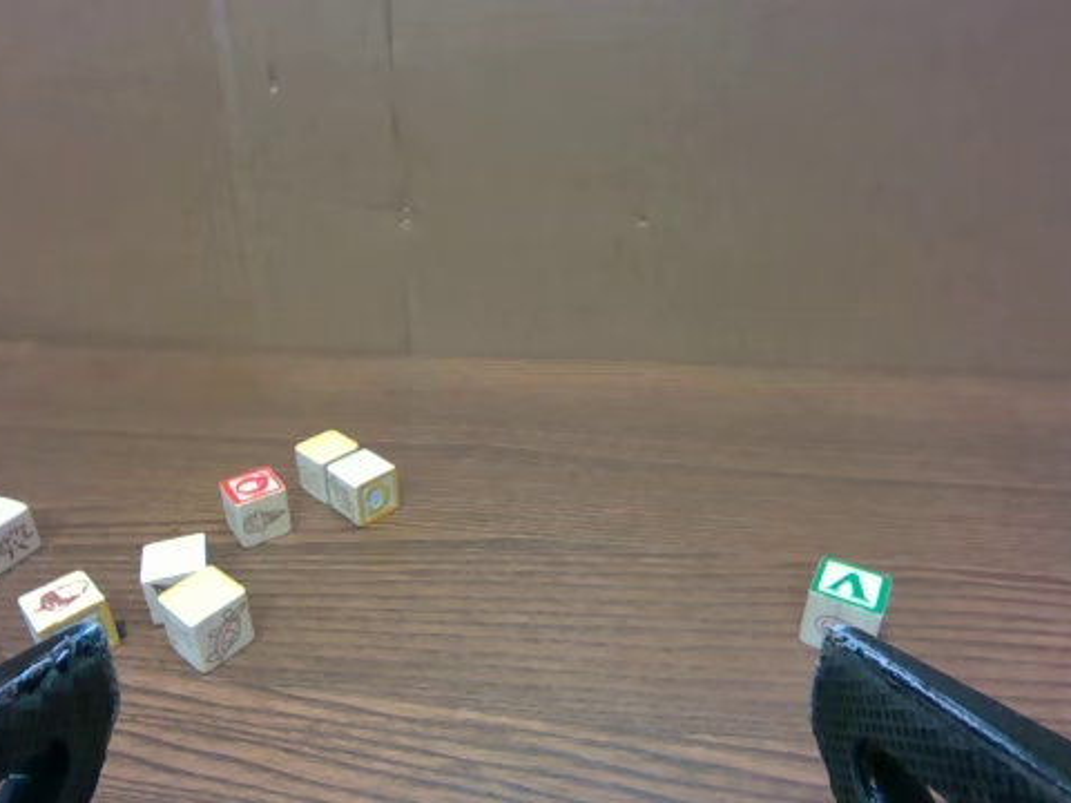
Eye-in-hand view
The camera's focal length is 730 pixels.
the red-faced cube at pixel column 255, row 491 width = 0.034 meters
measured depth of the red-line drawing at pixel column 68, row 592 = 0.338 meters
